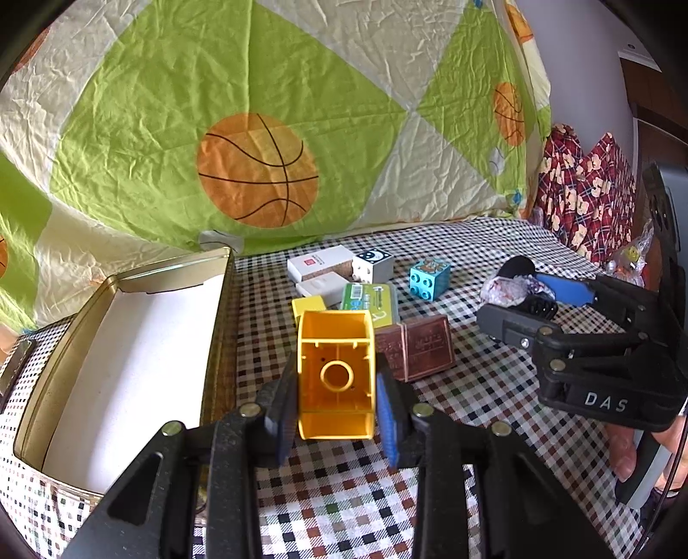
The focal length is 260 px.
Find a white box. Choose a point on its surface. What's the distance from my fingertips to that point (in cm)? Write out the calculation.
Where the fingertips would meet: at (335, 362), depth ≈ 13.1 cm
White box: at (335, 259), depth ≈ 30.8 cm
Forward = object depth - fingertip depth = 30.8 - 13.1 = 17.7 cm
Right of the fingertips ≈ 0.0 cm
Down from the fingertips ≈ -7.5 cm
Straight-line distance = √(forward² + right² + down²) = √(17.7² + 0.0² + (-7.5)²) = 19.2 cm
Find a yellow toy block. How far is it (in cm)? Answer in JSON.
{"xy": [335, 367], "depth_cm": 10.5}
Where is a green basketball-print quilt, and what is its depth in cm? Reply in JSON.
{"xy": [275, 125], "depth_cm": 26.9}
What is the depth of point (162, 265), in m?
0.286
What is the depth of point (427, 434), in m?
0.067
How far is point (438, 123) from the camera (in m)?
0.350
